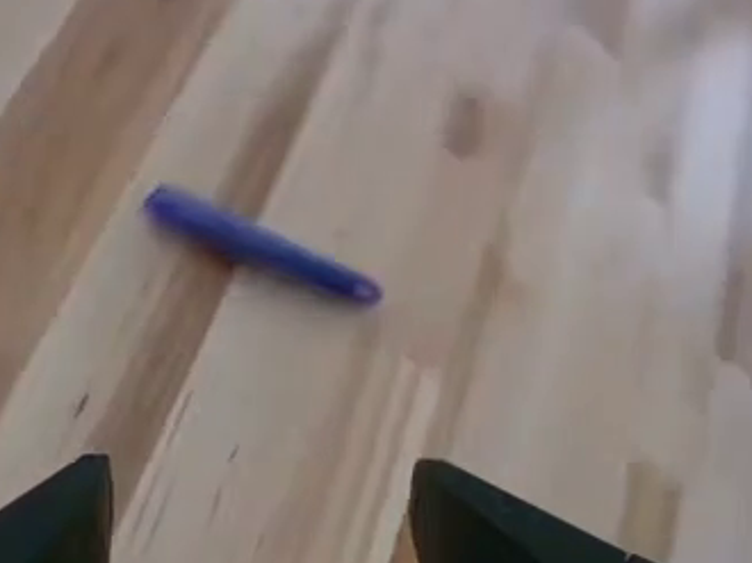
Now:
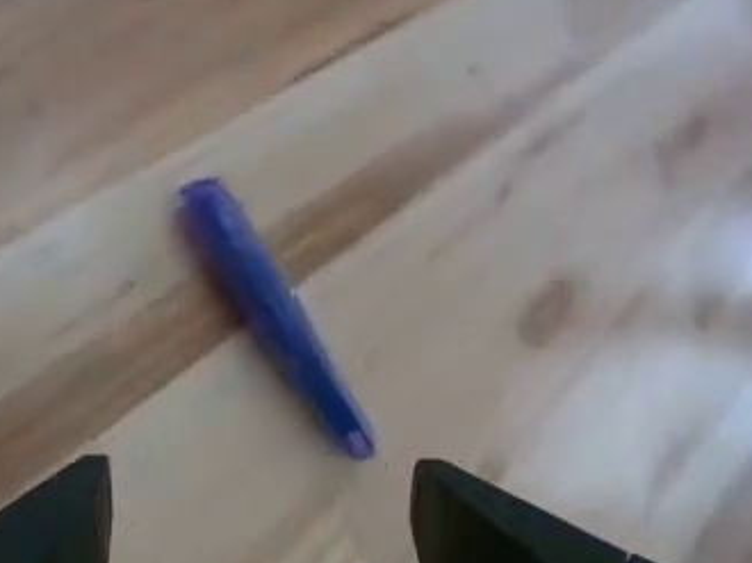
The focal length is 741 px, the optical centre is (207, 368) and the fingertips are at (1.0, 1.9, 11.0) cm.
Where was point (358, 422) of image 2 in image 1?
[356, 278]
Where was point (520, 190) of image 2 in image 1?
[384, 52]
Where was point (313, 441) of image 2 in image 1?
[330, 308]
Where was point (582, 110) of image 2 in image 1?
out of view
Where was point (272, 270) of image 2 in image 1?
[233, 220]
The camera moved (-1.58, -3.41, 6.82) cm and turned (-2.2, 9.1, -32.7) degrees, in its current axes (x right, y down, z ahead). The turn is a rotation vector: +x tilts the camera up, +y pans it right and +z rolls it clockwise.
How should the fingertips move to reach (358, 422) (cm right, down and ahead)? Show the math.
Match in image 1: (356, 278)
Lens distortion: small
Corrected for the turn = (356, 278) rotated by (2.2, -9.1, 32.7) degrees = (275, 314)
Disparity in y = 314 - 422 = -108 px
Pixels from centre = 314 - 368 = -54 px
Depth = (focal length * move down - pixels from centre * move ahead) / disparity = (741 * (-3.41) - (-54) * 6.82) / (-108) = (-2526.81 - (-368.28)) / (-108) = -2158.53 / (-108) = 20.0 cm
Right of the camera = (x - centre x) * depth / focal length = (358 - 207) * 20.0 / 741 = 4.1 cm
Down from the camera = (y - centre y) * depth / focal length = (422 - 368) * 20.0 / 741 = 1.5 cm
From the fingertips = (right, down, depth) - fingertips = (4.1, 1.5, 20.0) - (1.0, 1.9, 11.0) = (3.1, -0.4, 9.0) cm
Between the fingers? no
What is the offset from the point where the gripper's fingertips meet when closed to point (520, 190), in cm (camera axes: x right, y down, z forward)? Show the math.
Match in image 1: (384, 52)
Lens distortion: small
Corrected for the turn = (384, 52) rotated by (2.2, -9.1, 32.7) degrees = (416, 144)
Disparity in x = 416 - 520 = -104 px
Pixels from centre = 416 - 207 = 209 px
Depth = (focal length * move right - pixels from centre * move ahead) / disparity = (741 * (-1.58) - 209 * 6.82) / (-104) = (-1170.78 - 1425.38) / (-104) = -2596.16 / (-104) = 25.0 cm
Right of the camera = (x - centre x) * depth / focal length = (520 - 207) * 25.0 / 741 = 10.6 cm
Down from the camera = (y - centre y) * depth / focal length = (190 - 368) * 25.0 / 741 = -6.0 cm
From the fingertips = (right, down, depth) - fingertips = (10.6, -6.0, 25.0) - (1.0, 1.9, 11.0) = (9.6, -7.9, 14.0) cm
Between the fingers? no
